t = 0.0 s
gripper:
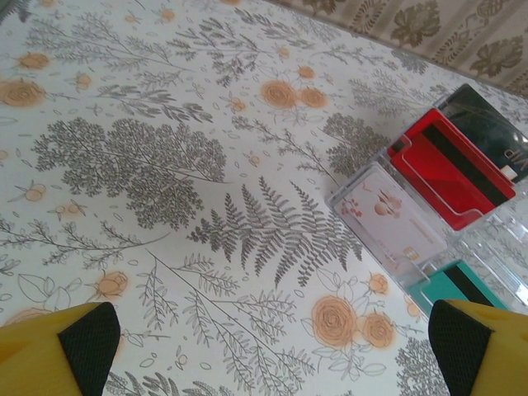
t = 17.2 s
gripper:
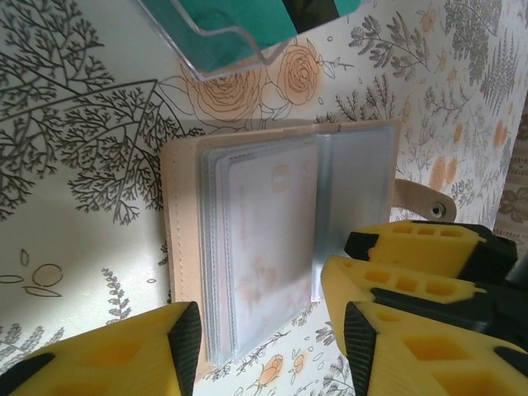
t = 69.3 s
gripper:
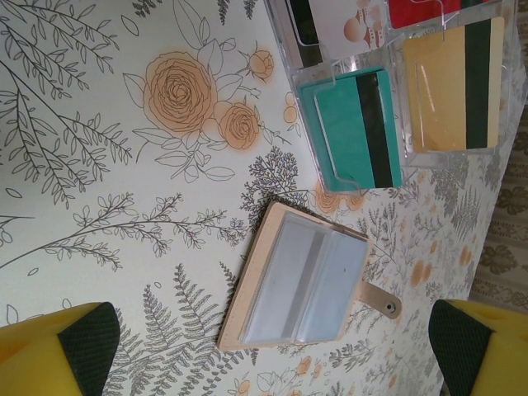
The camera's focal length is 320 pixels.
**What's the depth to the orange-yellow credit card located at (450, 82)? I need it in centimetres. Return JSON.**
{"estimate_cm": 21.0}

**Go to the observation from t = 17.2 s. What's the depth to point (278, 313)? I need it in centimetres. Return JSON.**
{"estimate_cm": 15.9}

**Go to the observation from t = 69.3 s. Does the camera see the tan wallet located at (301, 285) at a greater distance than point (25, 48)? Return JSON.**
{"estimate": true}

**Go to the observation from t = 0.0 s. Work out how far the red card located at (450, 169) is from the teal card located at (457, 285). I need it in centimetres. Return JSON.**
{"estimate_cm": 9.6}

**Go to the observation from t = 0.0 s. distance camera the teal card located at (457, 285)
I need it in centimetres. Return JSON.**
{"estimate_cm": 26.4}

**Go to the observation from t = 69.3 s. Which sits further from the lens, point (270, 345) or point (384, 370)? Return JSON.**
{"estimate": "point (384, 370)"}

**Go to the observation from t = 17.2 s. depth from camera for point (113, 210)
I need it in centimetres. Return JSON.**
{"estimate_cm": 10.3}

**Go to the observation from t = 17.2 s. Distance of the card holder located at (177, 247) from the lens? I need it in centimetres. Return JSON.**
{"estimate_cm": 11.1}

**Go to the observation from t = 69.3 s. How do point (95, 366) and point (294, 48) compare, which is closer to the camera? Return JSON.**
{"estimate": "point (95, 366)"}

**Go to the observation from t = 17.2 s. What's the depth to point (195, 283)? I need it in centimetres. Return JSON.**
{"estimate_cm": 12.0}

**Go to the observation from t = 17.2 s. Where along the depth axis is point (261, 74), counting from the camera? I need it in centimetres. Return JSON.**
{"estimate_cm": 13.3}

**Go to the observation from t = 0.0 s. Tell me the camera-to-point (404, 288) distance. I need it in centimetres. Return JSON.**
{"estimate_cm": 29.1}

